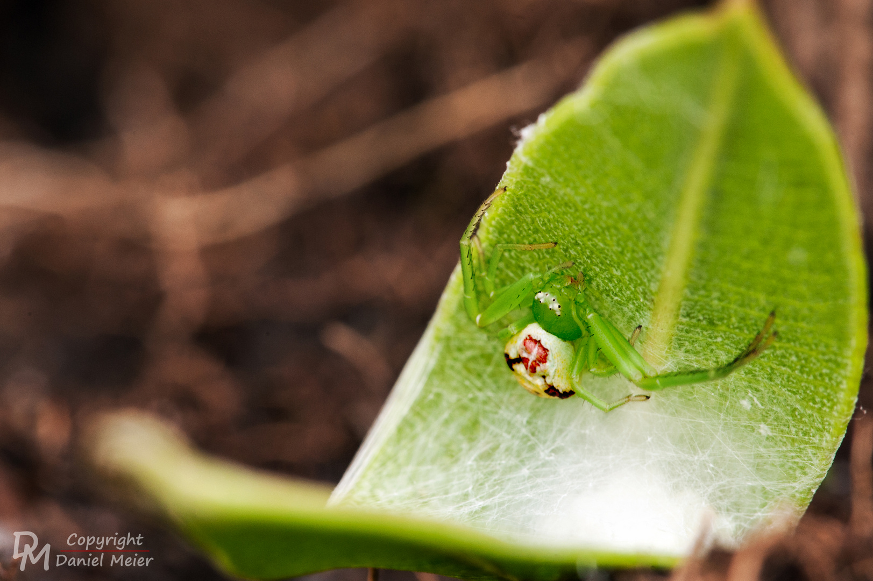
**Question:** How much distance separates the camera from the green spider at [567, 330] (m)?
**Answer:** 0.044

